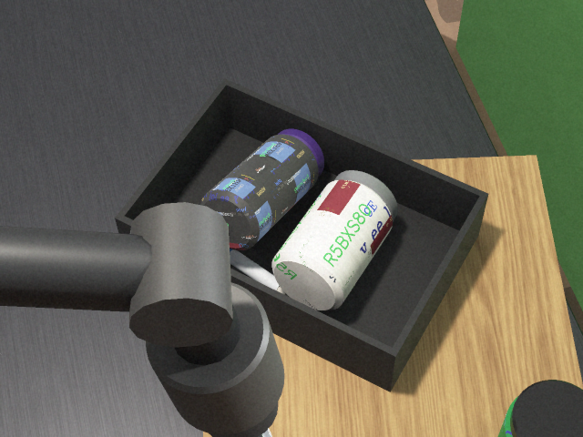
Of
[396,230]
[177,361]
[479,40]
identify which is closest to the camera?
[177,361]

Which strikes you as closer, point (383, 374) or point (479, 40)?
point (383, 374)

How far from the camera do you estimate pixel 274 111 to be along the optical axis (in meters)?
1.137

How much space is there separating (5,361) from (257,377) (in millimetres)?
496

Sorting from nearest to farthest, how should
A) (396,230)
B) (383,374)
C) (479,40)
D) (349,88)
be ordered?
(383,374)
(396,230)
(349,88)
(479,40)

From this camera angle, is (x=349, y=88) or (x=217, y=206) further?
(x=349, y=88)

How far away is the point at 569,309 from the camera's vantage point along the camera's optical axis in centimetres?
108.1

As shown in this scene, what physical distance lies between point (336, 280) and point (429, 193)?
15.6 centimetres

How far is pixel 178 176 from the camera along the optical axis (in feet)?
3.719

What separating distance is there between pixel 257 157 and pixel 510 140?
105.6cm

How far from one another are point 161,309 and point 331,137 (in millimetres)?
596

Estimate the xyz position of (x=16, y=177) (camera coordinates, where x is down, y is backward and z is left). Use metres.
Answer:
(-0.043, -1.176, 0.293)

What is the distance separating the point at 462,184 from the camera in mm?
1073

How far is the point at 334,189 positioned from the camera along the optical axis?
3.510 ft

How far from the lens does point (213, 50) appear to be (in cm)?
127.3

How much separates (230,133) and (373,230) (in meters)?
0.232

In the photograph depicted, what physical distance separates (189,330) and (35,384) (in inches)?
20.48

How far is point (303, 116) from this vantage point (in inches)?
44.15

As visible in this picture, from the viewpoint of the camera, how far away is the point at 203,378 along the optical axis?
2.041 feet

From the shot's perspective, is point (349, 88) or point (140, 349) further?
point (349, 88)

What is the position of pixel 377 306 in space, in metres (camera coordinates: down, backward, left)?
(0.086, -1.082, -0.084)

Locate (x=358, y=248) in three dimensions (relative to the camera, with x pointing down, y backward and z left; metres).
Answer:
(0.028, -1.038, -0.063)

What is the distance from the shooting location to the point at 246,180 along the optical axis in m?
1.047
